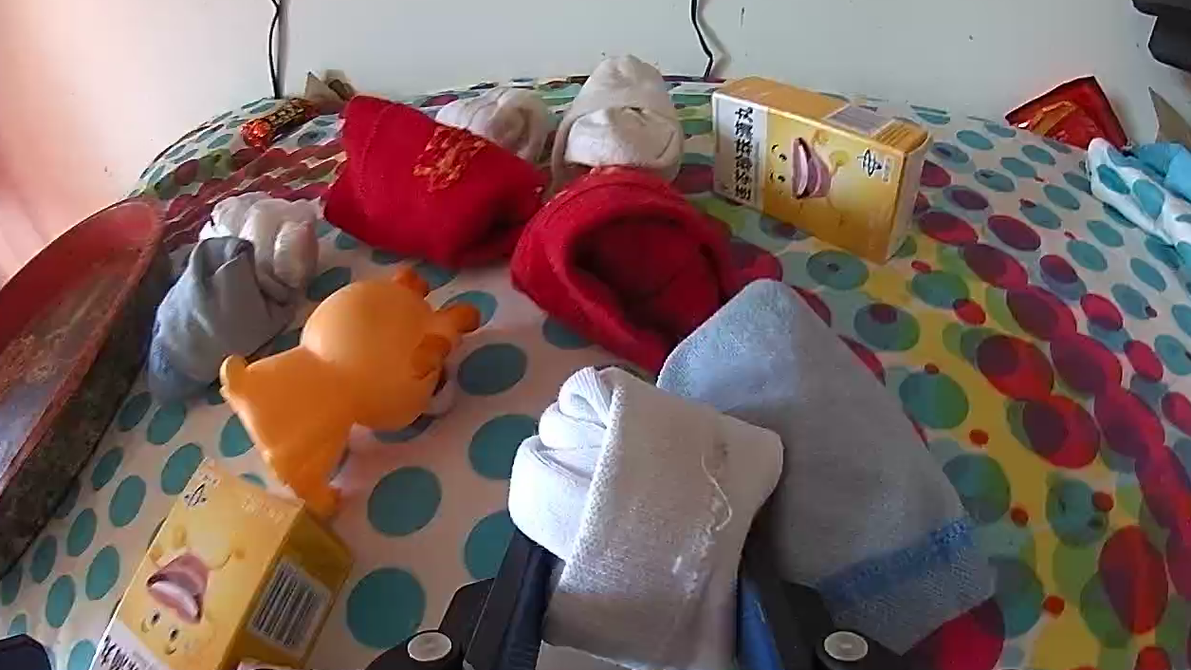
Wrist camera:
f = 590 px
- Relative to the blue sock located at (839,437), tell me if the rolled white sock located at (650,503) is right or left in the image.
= left
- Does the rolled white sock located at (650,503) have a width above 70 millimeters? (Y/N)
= N.
